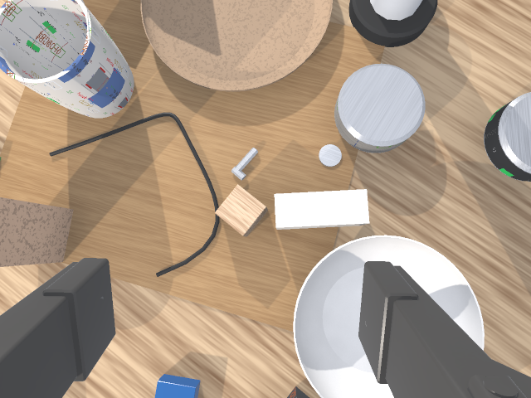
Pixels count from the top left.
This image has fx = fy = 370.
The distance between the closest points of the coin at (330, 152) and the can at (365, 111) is 1 cm.
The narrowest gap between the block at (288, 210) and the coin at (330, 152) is 3 cm.
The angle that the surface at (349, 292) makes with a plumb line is 90 degrees.
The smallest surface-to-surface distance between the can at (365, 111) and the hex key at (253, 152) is 9 cm.
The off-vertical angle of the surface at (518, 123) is 90 degrees.
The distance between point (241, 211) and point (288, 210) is 5 cm.
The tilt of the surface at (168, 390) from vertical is 90 degrees.
